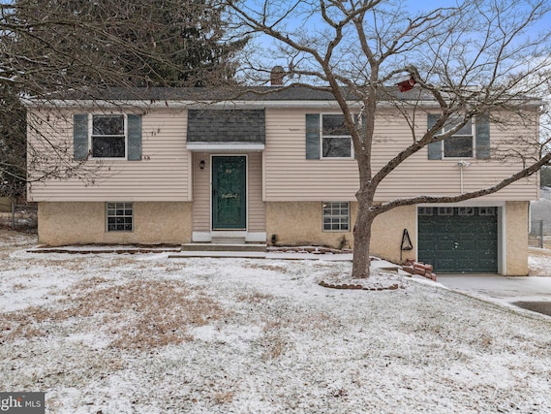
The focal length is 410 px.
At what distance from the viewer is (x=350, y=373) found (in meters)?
3.56

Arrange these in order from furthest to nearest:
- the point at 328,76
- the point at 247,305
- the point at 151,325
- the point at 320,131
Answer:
the point at 320,131
the point at 328,76
the point at 247,305
the point at 151,325

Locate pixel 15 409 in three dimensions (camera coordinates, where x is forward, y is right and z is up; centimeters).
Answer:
(299, -188, -146)

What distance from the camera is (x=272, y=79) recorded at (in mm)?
6958

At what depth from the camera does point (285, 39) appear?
652 cm

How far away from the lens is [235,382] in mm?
3381

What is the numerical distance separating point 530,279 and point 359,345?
360 inches

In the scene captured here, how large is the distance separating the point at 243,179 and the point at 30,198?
565cm

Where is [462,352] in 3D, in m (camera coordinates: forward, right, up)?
(4.10, 1.91, -1.48)

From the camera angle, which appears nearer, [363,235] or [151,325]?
[151,325]

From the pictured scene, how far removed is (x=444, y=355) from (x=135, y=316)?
3558mm

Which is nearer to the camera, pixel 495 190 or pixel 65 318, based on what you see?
pixel 65 318

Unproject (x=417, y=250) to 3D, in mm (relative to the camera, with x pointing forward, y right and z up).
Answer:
(11956, 4230, -1294)

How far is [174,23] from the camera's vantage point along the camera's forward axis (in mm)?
5850

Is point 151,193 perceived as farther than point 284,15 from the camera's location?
Yes

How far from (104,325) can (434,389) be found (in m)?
3.55

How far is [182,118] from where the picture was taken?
1140 cm

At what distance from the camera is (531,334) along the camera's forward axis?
4735mm

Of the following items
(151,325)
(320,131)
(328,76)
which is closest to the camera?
(151,325)

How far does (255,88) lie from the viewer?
7871mm

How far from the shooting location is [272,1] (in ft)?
20.3

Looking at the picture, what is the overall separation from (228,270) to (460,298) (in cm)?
425

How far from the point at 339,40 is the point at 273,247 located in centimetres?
608
